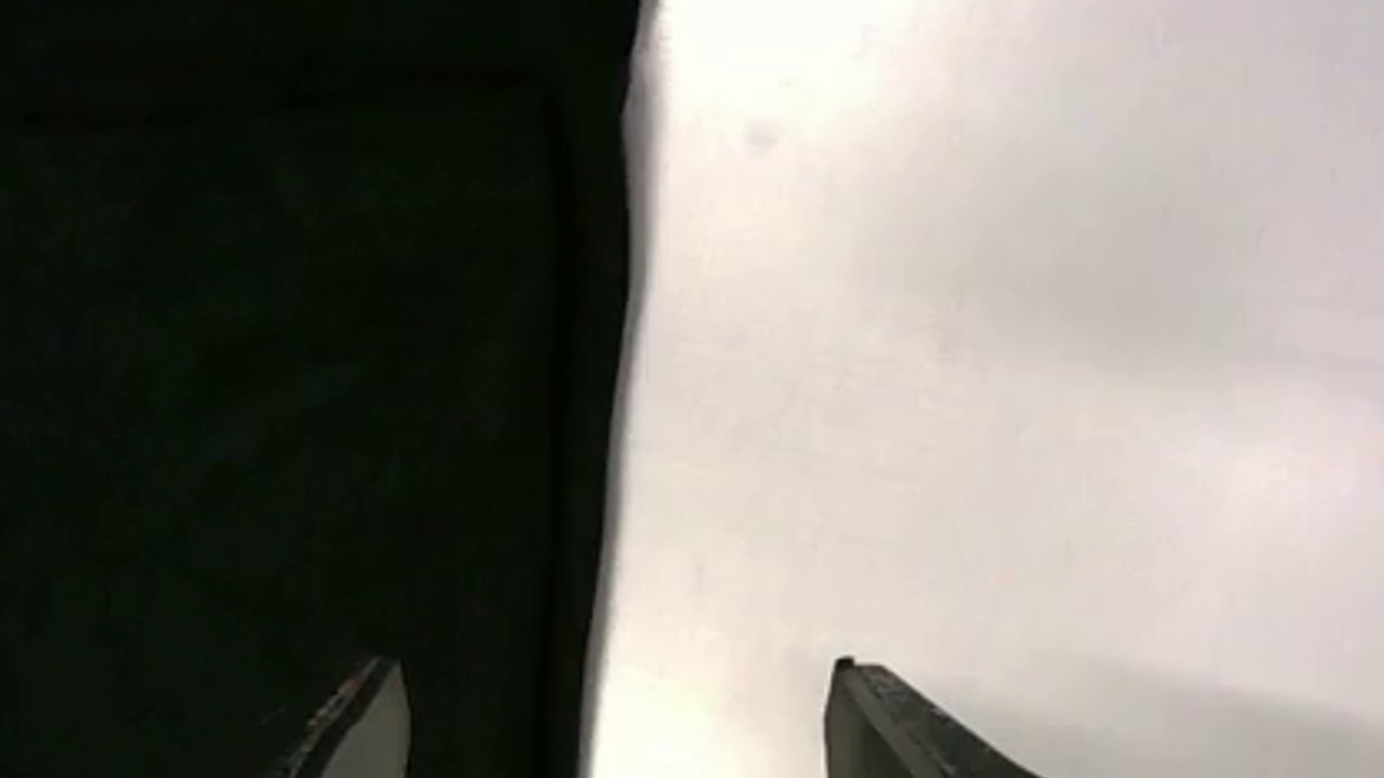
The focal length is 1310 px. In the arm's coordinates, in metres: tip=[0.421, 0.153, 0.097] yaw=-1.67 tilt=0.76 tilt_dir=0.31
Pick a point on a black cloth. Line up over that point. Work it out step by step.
Black cloth: at (94, 167)
Going straight down, the gripper lands at: (800, 541)
Error right in the picture ≈ -0.152 m
Error up in the picture ≈ 0.071 m
Picture right, in the arm's axes = (cos(yaw), sin(yaw)) = (cos(-1.67), sin(-1.67)) = (-0.099, -0.995)
Picture up, in the arm's axes = (-sin(yaw), cos(yaw)) = (0.995, -0.099)
Move = error right * picture right + error up * picture up = -0.152 * (-0.099, -0.995) + 0.071 * (0.995, -0.099) = (0.086, 0.144) m
New position = tip + move = (0.421, 0.153) + (0.086, 0.144) = (0.507, 0.297) m
Length of the move = sqrt(0.086^2 + 0.144^2) = 0.168 m
Already lined up (within 0.02 m)? 0.168 >= 0.02, so no
